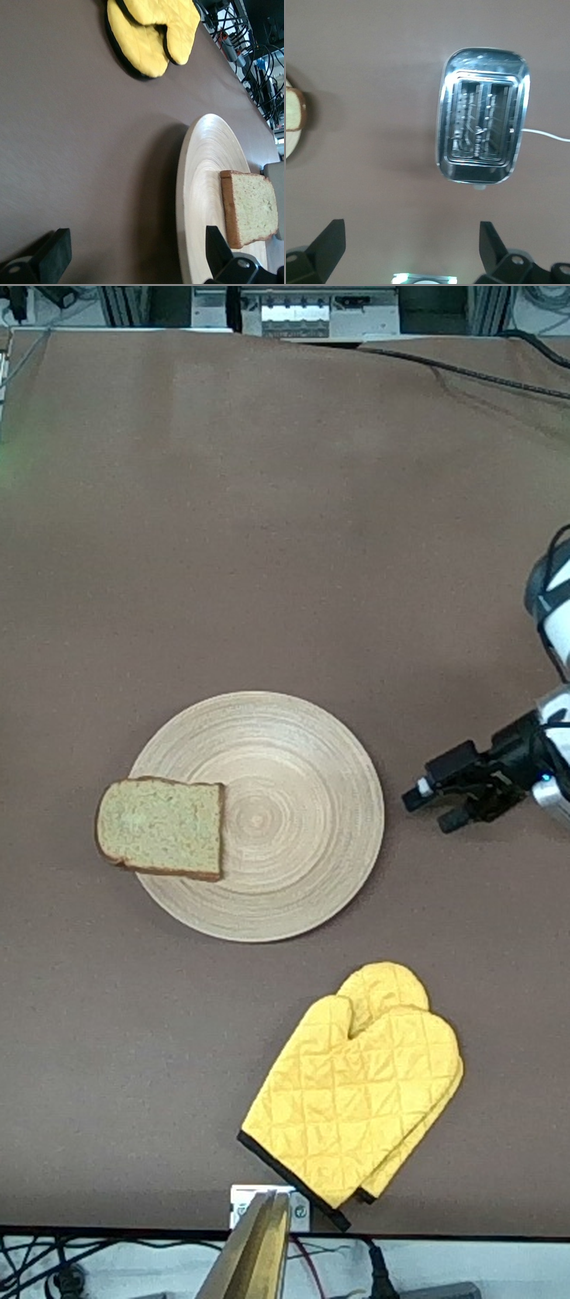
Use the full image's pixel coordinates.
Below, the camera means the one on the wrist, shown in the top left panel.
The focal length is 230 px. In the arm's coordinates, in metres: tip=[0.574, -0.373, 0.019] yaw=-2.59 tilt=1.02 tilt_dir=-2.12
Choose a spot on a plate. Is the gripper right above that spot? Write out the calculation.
Plate: pixel (204, 171)
Where the gripper would land: (109, 230)
Gap right in the image: about 0.155 m
Gap up in the image: about 0.068 m
Image right, in the arm's axes = (cos(yaw), sin(yaw)) = (cos(-2.59), sin(-2.59)) = (-0.852, -0.524)
Image up, in the arm's axes = (-sin(yaw), cos(yaw)) = (0.524, -0.852)
Move = gap right * image right + gap up * image up = 0.155 * (-0.852, -0.524) + 0.068 * (0.524, -0.852) = (-0.096, -0.139) m
Target = tip + move = (0.574, -0.373) + (-0.096, -0.139) = (0.478, -0.512) m
Length of the move = sqrt((-0.096)^2 + (-0.139)^2) = 0.169 m
Lined up (within 0.02 m)? 0.169 >= 0.02, so no
